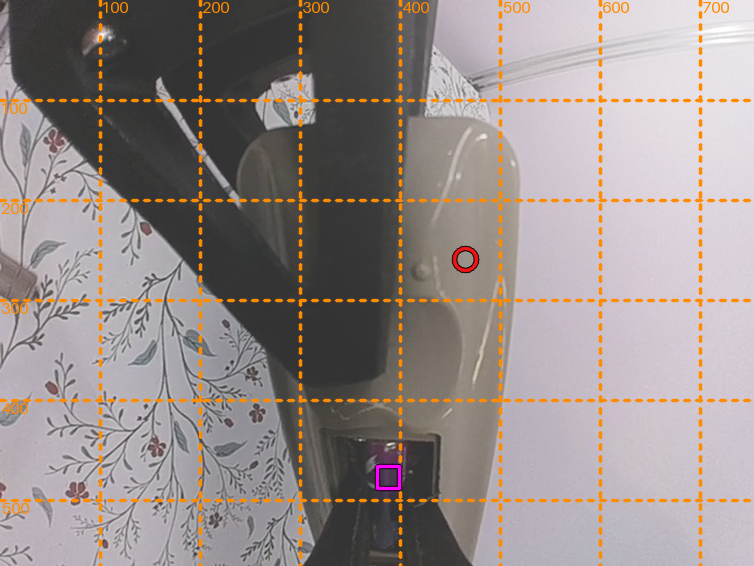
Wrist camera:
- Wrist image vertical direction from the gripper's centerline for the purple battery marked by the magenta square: Up
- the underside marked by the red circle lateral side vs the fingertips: Right
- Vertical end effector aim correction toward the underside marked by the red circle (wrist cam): Up
